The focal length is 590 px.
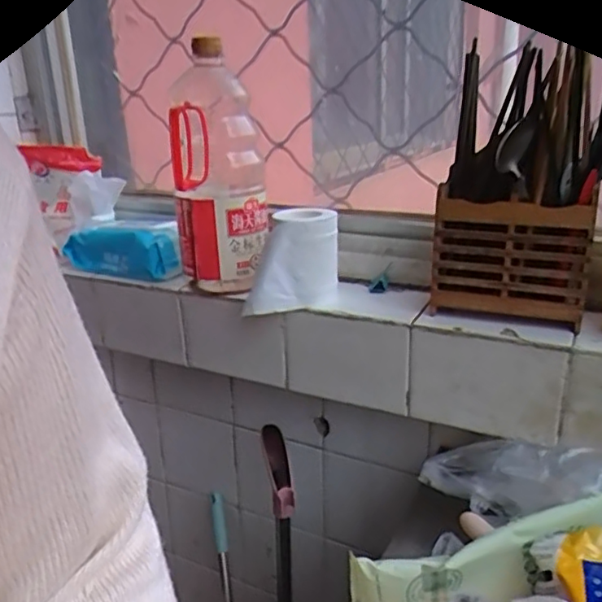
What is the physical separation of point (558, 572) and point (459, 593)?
0.269ft

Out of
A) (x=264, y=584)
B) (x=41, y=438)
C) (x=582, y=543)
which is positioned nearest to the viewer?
(x=41, y=438)

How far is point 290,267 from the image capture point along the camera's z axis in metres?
0.65

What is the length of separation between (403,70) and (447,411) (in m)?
2.43

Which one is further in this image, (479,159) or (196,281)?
(196,281)

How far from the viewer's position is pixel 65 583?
0.822ft

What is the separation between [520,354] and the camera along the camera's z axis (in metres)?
0.58

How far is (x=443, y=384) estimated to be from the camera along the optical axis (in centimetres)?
61.4

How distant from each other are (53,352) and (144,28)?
85.3 cm

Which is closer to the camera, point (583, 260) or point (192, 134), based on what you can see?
point (583, 260)

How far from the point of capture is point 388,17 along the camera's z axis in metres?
0.73

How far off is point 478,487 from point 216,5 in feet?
2.38

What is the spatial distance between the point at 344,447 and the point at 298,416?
0.257ft

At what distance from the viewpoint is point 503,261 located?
1.895 feet

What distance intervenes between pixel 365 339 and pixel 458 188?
18.5 cm

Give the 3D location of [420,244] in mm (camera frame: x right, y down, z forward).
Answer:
(138, -65, 684)

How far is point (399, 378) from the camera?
2.093 feet

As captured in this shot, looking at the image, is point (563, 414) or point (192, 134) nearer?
point (563, 414)

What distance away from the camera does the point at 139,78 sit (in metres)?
0.96

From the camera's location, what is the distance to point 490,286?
0.59m

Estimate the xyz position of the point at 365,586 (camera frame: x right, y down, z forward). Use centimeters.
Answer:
(5.0, 22.2, 46.2)

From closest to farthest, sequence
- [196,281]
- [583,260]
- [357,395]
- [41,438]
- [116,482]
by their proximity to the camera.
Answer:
[41,438], [116,482], [583,260], [357,395], [196,281]

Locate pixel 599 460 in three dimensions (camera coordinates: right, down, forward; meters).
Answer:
(0.280, 0.150, 0.556)
